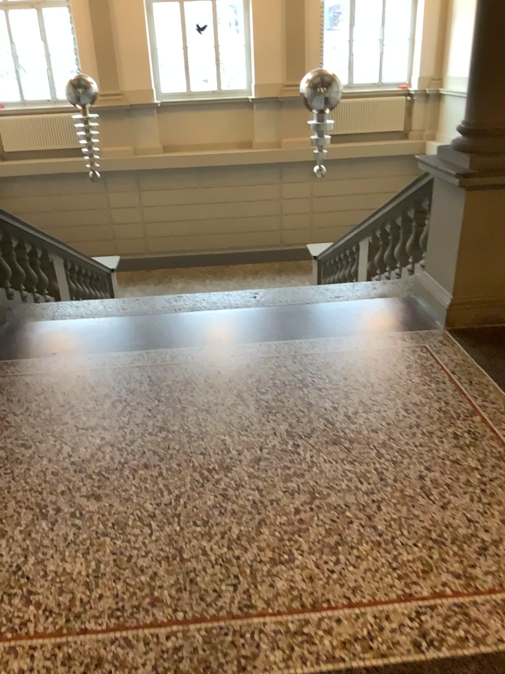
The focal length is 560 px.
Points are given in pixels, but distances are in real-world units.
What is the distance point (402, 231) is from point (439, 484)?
3.01m

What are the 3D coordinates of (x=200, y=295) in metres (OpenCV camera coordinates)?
(-0.38, -0.25, 4.07)

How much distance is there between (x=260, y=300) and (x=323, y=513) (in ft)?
6.93

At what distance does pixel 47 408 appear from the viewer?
273cm

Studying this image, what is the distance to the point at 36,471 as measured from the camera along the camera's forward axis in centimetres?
230

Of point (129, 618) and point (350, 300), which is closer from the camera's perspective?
point (129, 618)

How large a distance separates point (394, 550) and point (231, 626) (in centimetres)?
59

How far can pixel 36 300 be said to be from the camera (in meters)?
4.14

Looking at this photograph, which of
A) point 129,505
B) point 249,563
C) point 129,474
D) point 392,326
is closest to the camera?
point 249,563

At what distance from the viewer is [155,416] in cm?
262

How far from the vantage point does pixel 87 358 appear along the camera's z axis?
3191mm

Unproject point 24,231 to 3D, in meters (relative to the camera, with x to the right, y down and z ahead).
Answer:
(-1.86, -0.80, 4.56)

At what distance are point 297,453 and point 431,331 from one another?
144 cm

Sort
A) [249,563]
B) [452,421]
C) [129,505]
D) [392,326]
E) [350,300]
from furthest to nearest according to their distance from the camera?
[350,300] → [392,326] → [452,421] → [129,505] → [249,563]

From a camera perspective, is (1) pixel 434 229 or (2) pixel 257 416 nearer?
(2) pixel 257 416

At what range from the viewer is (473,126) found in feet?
9.98

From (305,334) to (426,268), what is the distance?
4.31 feet

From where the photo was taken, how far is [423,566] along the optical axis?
70.0 inches

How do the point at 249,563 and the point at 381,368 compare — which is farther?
the point at 381,368

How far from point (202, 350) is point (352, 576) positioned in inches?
68.0

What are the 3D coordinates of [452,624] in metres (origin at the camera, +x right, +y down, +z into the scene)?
(0.57, 0.84, 1.59)

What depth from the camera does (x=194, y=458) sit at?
232cm

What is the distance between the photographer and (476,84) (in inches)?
118
